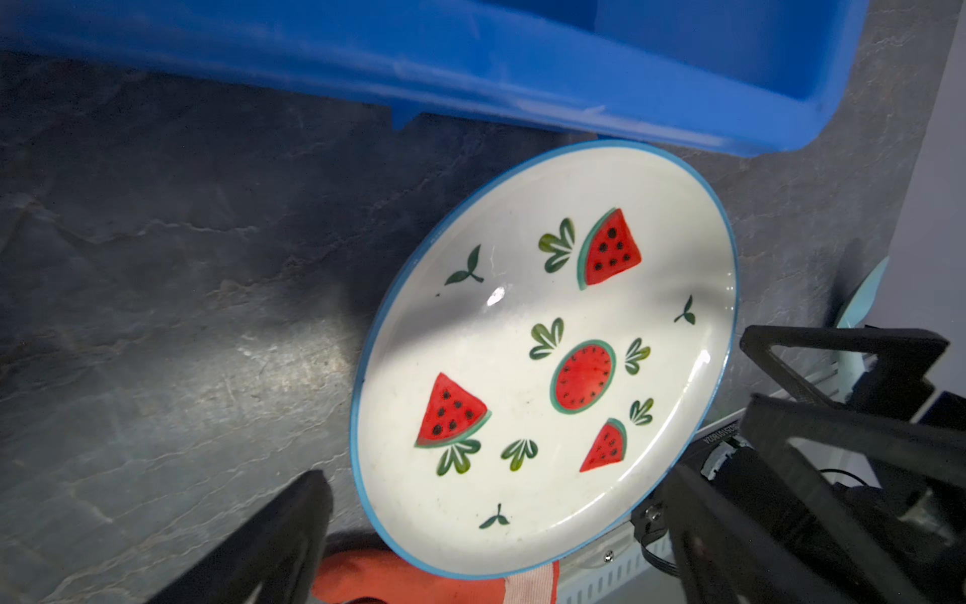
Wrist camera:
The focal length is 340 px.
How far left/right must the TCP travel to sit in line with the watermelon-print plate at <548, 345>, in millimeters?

30 mm right

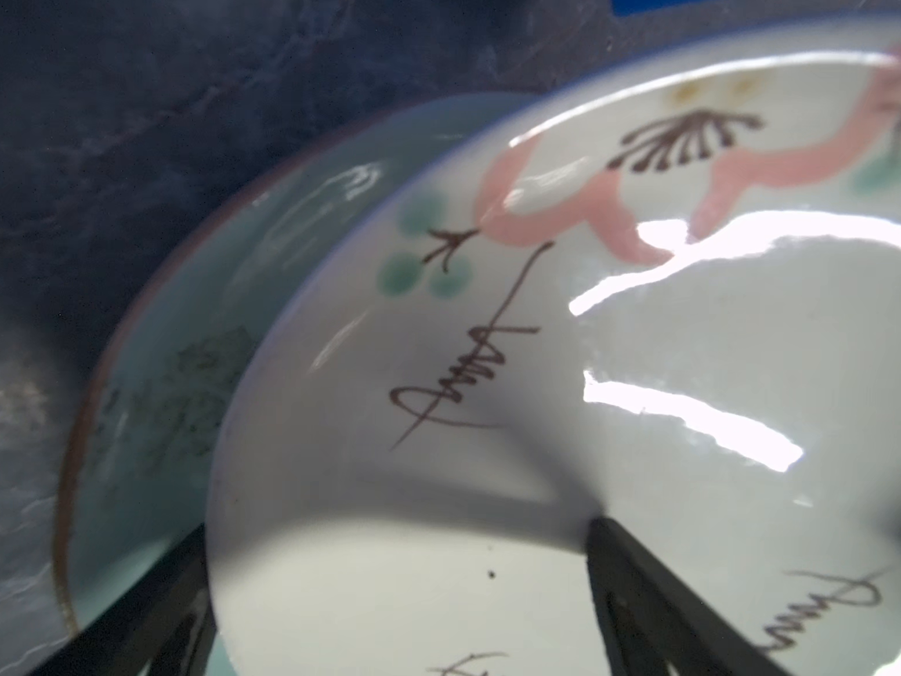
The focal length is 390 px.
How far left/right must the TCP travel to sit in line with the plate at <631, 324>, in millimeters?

44 mm right

